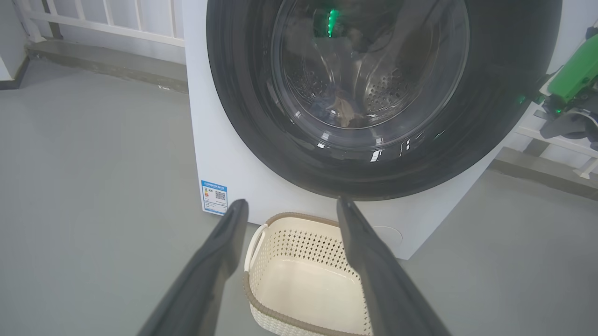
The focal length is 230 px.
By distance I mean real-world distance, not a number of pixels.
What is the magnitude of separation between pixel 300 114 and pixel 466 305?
2.121 feet

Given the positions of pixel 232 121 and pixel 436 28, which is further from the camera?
pixel 232 121

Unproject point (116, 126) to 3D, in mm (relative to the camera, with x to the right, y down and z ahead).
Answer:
(-757, -227, 907)

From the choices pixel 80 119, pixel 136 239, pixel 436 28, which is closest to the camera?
pixel 436 28

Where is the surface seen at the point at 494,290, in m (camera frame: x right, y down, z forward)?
(0.561, 0.315, 0.640)

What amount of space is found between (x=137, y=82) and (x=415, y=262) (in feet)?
5.367

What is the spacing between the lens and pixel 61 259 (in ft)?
1.588

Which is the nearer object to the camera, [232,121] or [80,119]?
[232,121]

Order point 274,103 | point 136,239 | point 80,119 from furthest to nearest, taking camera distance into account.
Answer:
point 80,119 > point 136,239 > point 274,103

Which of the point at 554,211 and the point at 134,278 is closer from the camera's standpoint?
the point at 134,278

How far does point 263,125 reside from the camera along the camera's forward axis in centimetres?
42.4

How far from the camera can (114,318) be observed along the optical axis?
1.390ft

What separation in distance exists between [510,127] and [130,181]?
933 millimetres

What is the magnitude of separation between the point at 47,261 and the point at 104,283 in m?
0.151

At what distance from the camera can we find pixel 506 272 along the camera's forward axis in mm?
703

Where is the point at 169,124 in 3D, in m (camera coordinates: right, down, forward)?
(-0.583, -0.256, 1.002)

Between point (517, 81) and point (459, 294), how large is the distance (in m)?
0.558

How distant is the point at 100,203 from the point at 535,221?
163.3cm

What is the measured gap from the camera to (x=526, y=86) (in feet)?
0.970

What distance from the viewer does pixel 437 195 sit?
492 mm

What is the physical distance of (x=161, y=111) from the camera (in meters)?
1.081

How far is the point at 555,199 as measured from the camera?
1167 millimetres

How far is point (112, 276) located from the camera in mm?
482
